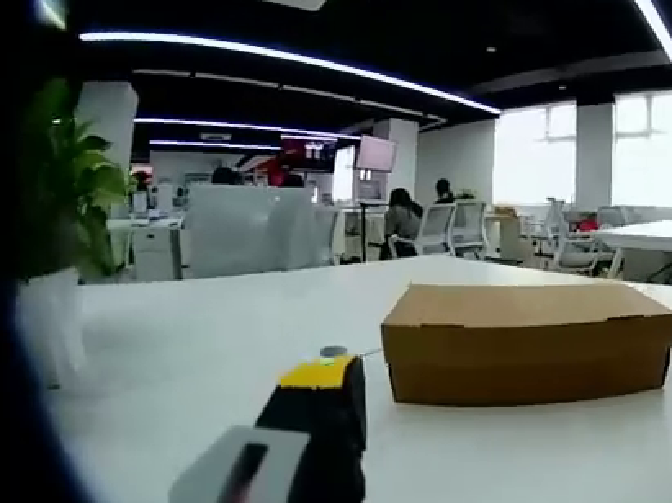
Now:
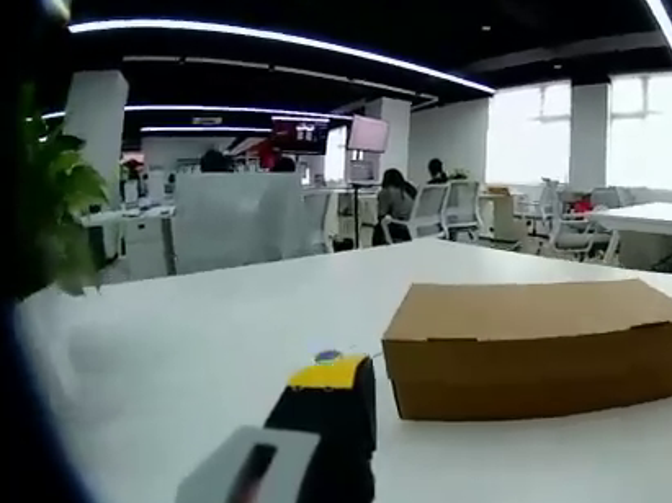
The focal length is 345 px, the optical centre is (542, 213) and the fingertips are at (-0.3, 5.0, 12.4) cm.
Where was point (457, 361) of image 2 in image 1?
[448, 347]
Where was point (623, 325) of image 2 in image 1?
[600, 318]
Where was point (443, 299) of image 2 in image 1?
[439, 296]
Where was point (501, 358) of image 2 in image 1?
[488, 345]
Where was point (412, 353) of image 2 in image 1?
[407, 338]
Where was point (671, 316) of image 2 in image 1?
[645, 310]
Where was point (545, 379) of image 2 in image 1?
[528, 366]
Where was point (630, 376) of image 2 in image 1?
[611, 367]
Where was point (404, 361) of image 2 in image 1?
[400, 346]
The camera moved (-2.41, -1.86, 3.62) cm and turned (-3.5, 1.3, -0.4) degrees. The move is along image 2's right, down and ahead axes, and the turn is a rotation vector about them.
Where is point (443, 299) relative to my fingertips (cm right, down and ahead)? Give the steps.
Match in image 1: (439, 296)
Lens distortion: small
Corrected for the turn = (439, 296) rotated by (3.5, -1.3, 0.4) degrees = (431, 274)
Shift in y = 274 - 299 = -25 px
Pixels from centre = 274 - 213 = 61 px
Depth = (focal length * move down - pixels from centre * move ahead) / shift = (345 * (-1.86) - 61 * 3.62) / (-25) = (-641.7 - 220.82) / (-25) = -862.52 / (-25) = 34.5 cm
Right of the camera ~ -10.4 cm
Down from the camera ~ 9.1 cm
From the fingertips = (right, down, depth) - fingertips = (-10.4, 9.1, 34.5) - (-0.3, 5.0, 12.4) = (-10.1, 4.1, 22.1) cm
Would closing now pinch that exact spot? no
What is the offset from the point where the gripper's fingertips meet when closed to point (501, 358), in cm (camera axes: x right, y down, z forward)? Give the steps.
Match in image 1: (488, 345)
Lens distortion: small
Corrected for the turn = (488, 345) rotated by (3.5, -1.3, 0.4) degrees = (480, 321)
Shift in y = 321 - 358 = -37 px
Pixels from centre = 321 - 213 = 108 px
Depth = (focal length * move down - pixels from centre * move ahead) / shift = (345 * (-1.86) - 108 * 3.62) / (-37) = (-641.7 - 390.96) / (-37) = -1032.66 / (-37) = 27.9 cm
Right of the camera ~ -3.5 cm
Down from the camera ~ 12.6 cm
From the fingertips = (right, down, depth) - fingertips = (-3.5, 12.6, 27.9) - (-0.3, 5.0, 12.4) = (-3.2, 7.6, 15.5) cm
Would closing now pinch that exact spot? no
